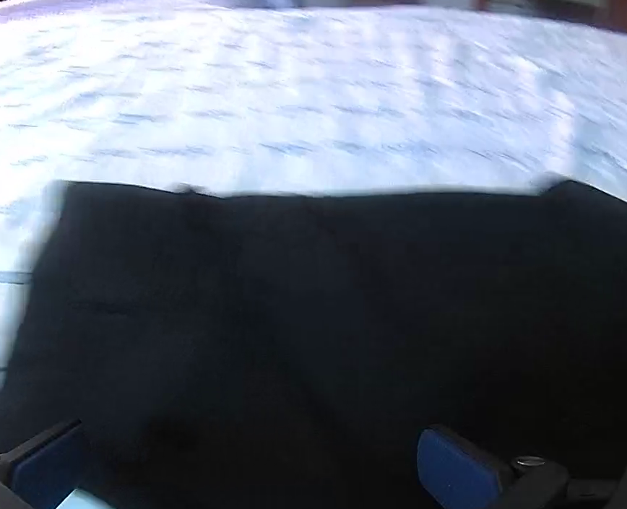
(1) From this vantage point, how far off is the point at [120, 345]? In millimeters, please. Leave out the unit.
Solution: 208
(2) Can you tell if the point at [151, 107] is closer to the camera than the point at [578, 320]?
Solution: Nope
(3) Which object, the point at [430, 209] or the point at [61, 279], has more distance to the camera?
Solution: point at [430, 209]
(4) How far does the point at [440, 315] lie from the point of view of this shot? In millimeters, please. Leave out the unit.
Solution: 229
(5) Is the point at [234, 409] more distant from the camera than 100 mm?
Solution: Yep
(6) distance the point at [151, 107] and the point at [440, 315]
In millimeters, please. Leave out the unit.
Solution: 327
